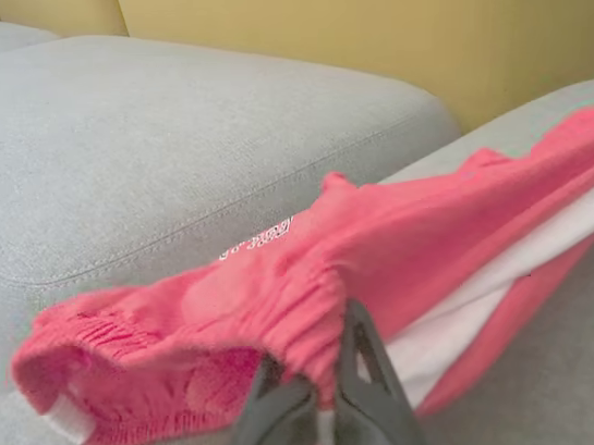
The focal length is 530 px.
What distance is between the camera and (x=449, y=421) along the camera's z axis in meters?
0.183

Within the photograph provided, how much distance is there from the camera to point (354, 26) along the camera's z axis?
2.634ft

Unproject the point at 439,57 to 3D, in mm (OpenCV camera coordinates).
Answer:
(187, -215, 709)

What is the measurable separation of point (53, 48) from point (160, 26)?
0.803ft

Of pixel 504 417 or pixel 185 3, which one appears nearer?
pixel 504 417

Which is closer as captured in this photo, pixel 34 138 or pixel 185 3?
pixel 34 138

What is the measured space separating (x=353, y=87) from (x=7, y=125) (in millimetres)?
429

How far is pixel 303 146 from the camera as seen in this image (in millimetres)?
553

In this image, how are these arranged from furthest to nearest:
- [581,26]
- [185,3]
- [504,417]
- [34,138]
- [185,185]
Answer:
1. [185,3]
2. [581,26]
3. [34,138]
4. [185,185]
5. [504,417]

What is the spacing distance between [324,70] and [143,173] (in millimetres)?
363

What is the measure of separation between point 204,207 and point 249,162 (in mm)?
72

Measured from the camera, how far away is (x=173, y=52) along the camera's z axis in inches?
37.28

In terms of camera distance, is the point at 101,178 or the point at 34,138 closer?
the point at 101,178

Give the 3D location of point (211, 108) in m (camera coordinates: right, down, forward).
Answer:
(-0.094, -0.127, 0.619)

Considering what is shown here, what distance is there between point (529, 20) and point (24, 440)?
66.3 cm

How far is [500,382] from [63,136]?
54.9 cm

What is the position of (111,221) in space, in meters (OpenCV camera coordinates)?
(-0.154, 0.000, 0.456)

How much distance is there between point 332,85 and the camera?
682 mm

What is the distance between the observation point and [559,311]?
222 mm

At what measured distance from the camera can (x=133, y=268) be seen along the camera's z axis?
0.438 m

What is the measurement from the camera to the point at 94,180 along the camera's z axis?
50.6cm

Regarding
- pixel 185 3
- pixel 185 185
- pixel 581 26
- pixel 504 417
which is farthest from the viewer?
pixel 185 3

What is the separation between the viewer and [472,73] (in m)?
0.687
